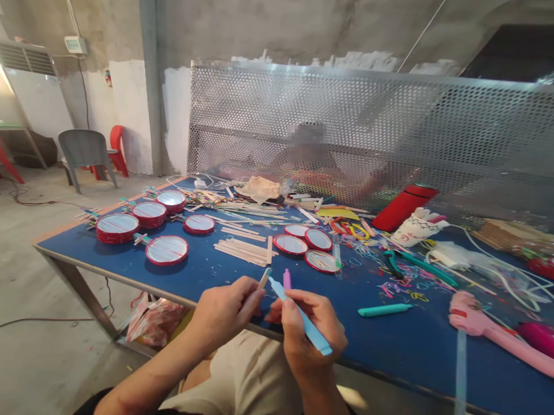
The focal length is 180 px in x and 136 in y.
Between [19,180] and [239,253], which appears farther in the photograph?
[19,180]

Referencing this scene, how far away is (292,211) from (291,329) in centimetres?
45.9

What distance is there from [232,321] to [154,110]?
8.739ft

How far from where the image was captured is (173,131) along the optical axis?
1975 mm

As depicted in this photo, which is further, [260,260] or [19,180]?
[19,180]

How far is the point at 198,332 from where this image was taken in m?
0.200

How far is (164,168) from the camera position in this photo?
241.1 centimetres

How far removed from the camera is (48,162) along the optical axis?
1883mm

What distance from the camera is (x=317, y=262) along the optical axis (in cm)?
42.2

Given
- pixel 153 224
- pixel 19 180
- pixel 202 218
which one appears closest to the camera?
pixel 153 224

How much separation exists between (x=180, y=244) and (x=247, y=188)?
1.327ft

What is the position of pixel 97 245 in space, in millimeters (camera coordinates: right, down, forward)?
(-337, 98, 273)

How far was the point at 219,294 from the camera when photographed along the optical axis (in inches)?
8.78

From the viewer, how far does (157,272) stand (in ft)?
0.884

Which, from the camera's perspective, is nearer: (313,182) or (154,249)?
(154,249)

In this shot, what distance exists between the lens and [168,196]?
0.420 meters

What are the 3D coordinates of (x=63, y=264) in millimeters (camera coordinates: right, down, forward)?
(-469, 172, 298)

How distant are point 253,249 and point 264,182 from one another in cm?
35.6

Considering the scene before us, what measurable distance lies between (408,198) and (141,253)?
2.321ft

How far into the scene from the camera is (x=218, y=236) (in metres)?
0.402

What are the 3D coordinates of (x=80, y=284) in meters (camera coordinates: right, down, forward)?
(-0.500, 0.269, 0.359)

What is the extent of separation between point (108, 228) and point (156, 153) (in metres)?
2.519

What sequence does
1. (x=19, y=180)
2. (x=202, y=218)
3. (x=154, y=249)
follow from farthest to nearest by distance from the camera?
(x=19, y=180), (x=202, y=218), (x=154, y=249)
